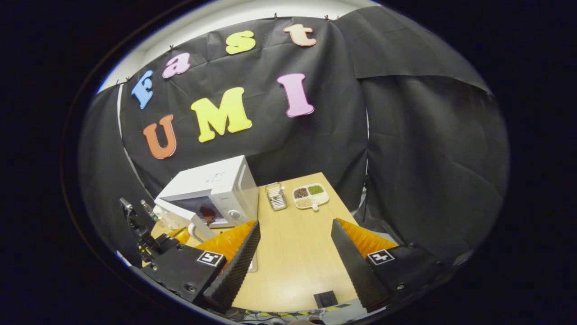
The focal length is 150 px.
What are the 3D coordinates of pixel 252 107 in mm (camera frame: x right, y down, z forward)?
(-226, -395, 766)

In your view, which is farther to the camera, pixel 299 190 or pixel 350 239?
pixel 299 190

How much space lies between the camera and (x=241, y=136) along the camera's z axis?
2.701 ft

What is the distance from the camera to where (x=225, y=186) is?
1.442ft

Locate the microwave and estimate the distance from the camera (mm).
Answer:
(216, 178), 498 mm

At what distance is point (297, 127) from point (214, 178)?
57.3cm

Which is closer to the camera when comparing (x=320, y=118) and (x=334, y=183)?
(x=320, y=118)

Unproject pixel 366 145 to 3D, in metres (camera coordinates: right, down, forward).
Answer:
(0.546, -0.171, 0.925)

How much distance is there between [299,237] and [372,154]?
82.1 centimetres

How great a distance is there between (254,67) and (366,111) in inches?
31.19

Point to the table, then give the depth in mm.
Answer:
(293, 271), 343 mm

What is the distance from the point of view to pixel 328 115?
2.709 ft

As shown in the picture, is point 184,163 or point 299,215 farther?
point 184,163

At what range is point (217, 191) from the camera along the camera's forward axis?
0.418m

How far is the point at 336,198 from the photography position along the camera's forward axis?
0.627 meters

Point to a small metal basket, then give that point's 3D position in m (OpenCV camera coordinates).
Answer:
(274,196), at (-0.075, 0.157, 0.649)

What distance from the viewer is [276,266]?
0.369 meters

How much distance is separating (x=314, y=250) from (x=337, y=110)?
855 millimetres

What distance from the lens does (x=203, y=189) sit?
0.431 metres

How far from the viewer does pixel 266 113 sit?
0.786m
